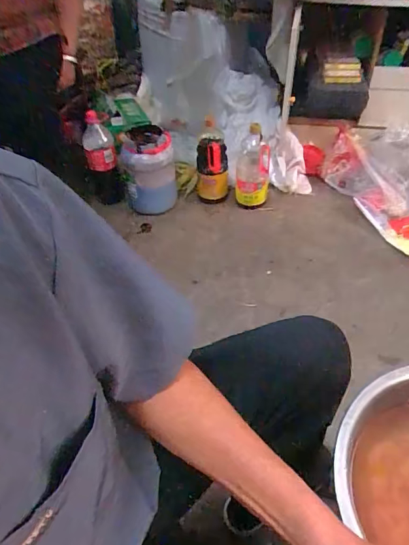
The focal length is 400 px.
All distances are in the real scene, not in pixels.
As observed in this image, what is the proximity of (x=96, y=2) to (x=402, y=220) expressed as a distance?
1.28m

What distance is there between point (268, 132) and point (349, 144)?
29.3 centimetres

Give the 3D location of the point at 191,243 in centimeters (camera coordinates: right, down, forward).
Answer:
(-4.2, -9.0, 123.1)

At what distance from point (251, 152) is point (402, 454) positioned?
984 millimetres

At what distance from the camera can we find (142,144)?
119.0 centimetres

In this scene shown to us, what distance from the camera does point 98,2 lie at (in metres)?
1.37

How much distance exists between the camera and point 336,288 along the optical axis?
1127 millimetres

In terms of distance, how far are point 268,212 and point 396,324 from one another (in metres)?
0.54

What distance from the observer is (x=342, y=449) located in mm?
514

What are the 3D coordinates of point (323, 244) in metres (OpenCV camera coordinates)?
(0.372, -0.089, 1.241)

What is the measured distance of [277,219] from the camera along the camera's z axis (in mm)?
1341

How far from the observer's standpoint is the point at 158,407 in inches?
14.88

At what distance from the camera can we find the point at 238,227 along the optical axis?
1.30m

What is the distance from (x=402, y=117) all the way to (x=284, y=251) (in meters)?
0.72

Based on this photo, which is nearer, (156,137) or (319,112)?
(156,137)

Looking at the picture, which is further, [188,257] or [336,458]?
[188,257]

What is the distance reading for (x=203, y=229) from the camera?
1278 millimetres

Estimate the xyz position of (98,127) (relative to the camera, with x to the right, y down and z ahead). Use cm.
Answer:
(-32.4, -44.4, 121.3)

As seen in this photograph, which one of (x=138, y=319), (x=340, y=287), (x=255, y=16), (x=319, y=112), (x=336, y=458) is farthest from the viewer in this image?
(x=319, y=112)

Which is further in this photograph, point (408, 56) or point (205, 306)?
point (408, 56)

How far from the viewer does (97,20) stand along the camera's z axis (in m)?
1.40

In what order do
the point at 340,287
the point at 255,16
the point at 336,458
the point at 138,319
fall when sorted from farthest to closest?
the point at 255,16 → the point at 340,287 → the point at 336,458 → the point at 138,319

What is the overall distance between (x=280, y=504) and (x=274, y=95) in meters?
1.39
